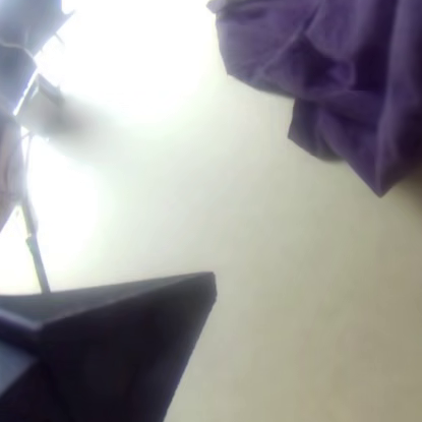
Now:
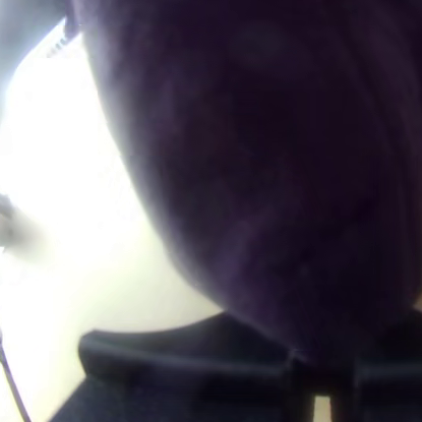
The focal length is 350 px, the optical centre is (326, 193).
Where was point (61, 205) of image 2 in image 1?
[124, 91]
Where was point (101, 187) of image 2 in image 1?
[173, 72]
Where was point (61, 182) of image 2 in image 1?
[125, 70]
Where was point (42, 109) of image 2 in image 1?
[102, 9]
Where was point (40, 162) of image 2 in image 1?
[99, 54]
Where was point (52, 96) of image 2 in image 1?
out of view
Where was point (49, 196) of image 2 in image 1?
[109, 84]
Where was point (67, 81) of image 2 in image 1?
out of view
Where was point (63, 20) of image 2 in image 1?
out of view
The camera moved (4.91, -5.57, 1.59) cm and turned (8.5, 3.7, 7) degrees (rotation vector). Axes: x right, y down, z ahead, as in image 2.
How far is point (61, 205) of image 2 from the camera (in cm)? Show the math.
Same point in image 1: (124, 91)
Lens distortion: too large to triangulate
Depth ~ 34.6 cm
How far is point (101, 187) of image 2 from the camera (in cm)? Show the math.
Same point in image 1: (173, 72)
Lens distortion: too large to triangulate
Depth ~ 34.3 cm
